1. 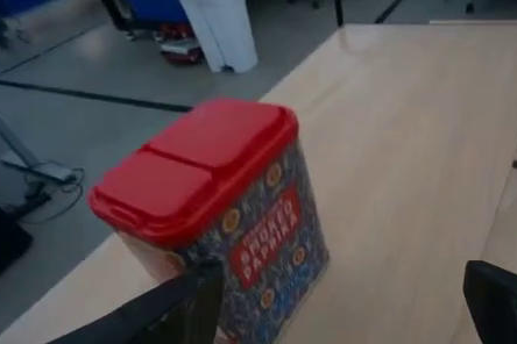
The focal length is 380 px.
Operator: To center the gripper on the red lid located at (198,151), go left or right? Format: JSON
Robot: {"answer": "left"}
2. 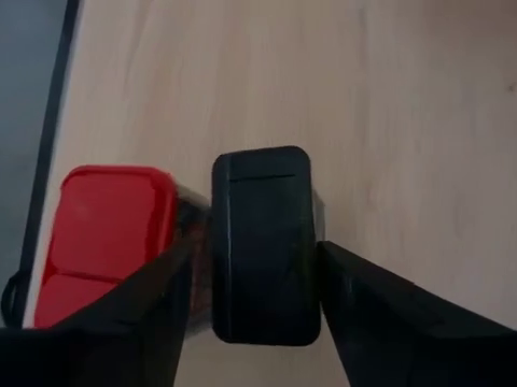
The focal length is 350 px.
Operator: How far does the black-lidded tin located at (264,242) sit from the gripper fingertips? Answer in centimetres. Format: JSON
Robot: {"answer_cm": 1.1}
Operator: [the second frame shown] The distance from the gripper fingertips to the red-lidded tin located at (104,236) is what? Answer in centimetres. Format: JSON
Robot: {"answer_cm": 5.0}
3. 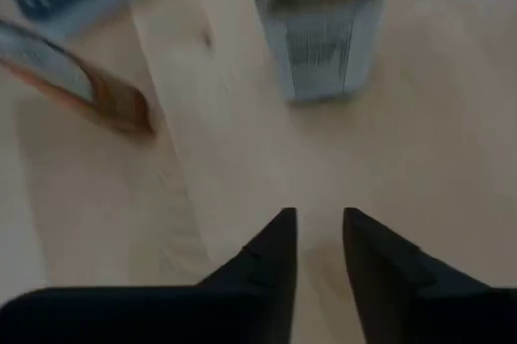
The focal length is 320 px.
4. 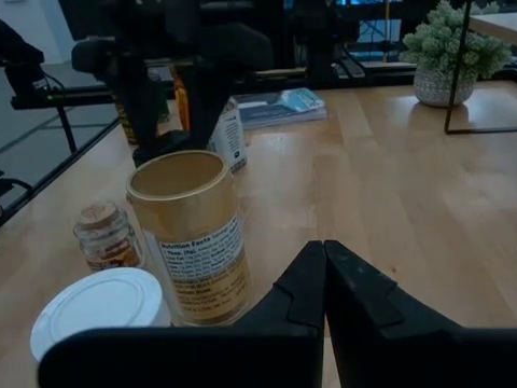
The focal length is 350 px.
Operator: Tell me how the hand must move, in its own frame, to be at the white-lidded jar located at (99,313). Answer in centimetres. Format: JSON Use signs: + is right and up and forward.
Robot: {"right_cm": -7.8, "up_cm": -2.7, "forward_cm": 0.5}
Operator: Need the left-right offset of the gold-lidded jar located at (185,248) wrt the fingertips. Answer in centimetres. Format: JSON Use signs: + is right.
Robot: {"right_cm": -6.9}
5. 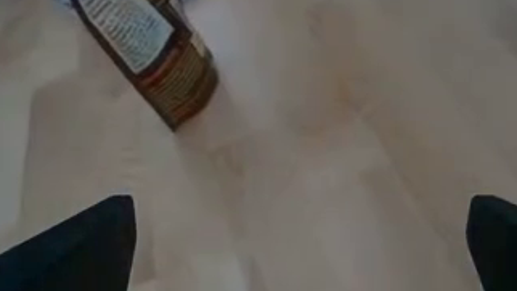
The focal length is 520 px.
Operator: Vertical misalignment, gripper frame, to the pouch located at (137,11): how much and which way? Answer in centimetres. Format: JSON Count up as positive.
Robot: {"up_cm": 1.5}
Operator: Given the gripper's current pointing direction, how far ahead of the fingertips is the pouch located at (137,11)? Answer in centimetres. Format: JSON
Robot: {"answer_cm": 19.8}
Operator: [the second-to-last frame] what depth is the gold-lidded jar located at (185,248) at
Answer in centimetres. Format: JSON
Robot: {"answer_cm": 19.5}
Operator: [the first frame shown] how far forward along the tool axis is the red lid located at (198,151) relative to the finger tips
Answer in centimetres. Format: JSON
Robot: {"answer_cm": 1.8}
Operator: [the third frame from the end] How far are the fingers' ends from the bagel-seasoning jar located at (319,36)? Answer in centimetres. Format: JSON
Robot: {"answer_cm": 6.7}
